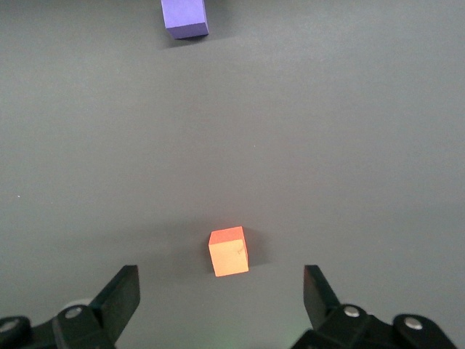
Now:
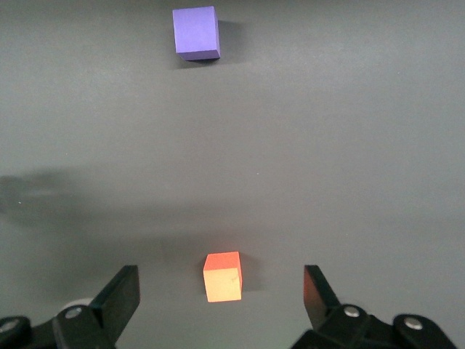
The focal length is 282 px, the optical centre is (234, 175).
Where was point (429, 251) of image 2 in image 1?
[428, 209]
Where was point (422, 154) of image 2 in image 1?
[412, 113]
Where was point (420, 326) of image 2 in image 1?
on the gripper
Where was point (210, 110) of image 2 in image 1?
[203, 86]
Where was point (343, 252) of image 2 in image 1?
[344, 218]
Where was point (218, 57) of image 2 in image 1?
[207, 33]
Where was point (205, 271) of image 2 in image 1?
[211, 246]
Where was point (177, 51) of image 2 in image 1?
[166, 26]
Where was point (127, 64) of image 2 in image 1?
[117, 47]
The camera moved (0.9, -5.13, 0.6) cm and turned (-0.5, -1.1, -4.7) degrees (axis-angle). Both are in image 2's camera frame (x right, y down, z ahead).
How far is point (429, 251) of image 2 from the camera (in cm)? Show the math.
Same point in image 1: (428, 209)
Lens distortion: small
With the camera's turn undone = (428, 209) rotated by (0.5, 1.1, 4.7) degrees = (432, 223)
Parallax in y = 223 − 251 = -28 px
Pixels from centre = 223 − 175 = 48 px
Depth = (focal length × move down − pixels from centre × move ahead) ÷ parallax = (282 × (-5.13) − 48 × 0.6) ÷ (-28) = (-1446.66 − 28.8) ÷ (-28) = -1475.46 ÷ (-28) = 52.7 cm
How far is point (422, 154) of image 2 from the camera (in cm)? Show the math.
Same point in image 1: (412, 113)
Lens distortion: small
With the camera's turn undone = (412, 113) rotated by (0.5, 1.1, 4.7) degrees = (425, 125)
Parallax in y = 125 − 154 = -29 px
Pixels from centre = 125 − 175 = -50 px
Depth = (focal length × move down − pixels from centre × move ahead) ÷ parallax = (282 × (-5.13) − (-50) × 0.6) ÷ (-29) = (-1446.66 − (-30)) ÷ (-29) = -1416.66 ÷ (-29) = 48.9 cm
